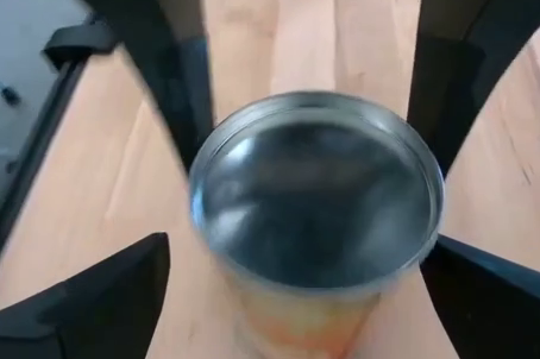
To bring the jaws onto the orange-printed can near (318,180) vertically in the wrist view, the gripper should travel 21 millimeters up.
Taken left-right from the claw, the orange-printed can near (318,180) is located 3 millimeters right.
